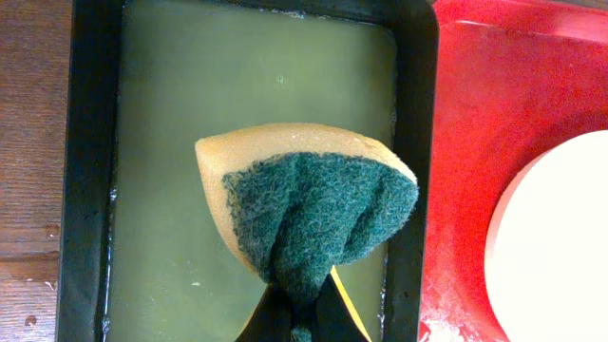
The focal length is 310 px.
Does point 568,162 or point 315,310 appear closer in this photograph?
point 315,310

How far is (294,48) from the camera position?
0.201 m

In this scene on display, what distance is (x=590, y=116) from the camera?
24.2cm

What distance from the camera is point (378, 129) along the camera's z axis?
21.1 centimetres

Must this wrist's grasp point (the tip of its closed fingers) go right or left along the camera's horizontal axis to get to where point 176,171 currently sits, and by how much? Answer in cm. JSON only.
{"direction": "left", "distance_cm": 7.9}

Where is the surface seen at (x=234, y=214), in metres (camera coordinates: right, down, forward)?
(-0.019, 0.011, 0.081)

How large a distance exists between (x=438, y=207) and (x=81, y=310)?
0.227 meters

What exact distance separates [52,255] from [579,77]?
1.284 ft

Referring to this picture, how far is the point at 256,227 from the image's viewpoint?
0.081m

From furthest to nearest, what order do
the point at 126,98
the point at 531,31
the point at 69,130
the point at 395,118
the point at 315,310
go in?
1. the point at 531,31
2. the point at 395,118
3. the point at 126,98
4. the point at 69,130
5. the point at 315,310

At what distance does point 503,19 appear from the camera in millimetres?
222

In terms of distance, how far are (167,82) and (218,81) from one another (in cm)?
3.0

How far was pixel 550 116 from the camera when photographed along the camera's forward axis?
236mm

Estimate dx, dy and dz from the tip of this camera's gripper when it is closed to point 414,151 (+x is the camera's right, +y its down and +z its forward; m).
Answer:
(0.068, -0.046, 0.094)

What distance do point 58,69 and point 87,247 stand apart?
0.108 m

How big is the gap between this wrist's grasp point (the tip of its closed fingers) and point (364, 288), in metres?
0.132

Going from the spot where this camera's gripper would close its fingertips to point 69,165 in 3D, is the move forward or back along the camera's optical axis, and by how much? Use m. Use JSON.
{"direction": "forward", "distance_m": 0.051}

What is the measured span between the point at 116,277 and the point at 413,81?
0.220 meters

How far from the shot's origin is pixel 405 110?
0.659 ft

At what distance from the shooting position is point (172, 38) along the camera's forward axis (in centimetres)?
18.9

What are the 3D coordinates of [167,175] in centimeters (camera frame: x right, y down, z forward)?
(-8.5, 0.2, 19.0)

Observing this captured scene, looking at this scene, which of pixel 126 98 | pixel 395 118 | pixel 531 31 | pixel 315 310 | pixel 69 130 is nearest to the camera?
pixel 315 310

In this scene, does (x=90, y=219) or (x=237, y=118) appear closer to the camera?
(x=90, y=219)

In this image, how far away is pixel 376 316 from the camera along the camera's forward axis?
8.37 inches

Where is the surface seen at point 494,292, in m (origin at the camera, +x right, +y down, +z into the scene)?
(0.139, 0.088, 0.224)

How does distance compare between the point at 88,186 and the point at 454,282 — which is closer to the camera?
the point at 88,186

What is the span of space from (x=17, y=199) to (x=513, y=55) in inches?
13.61
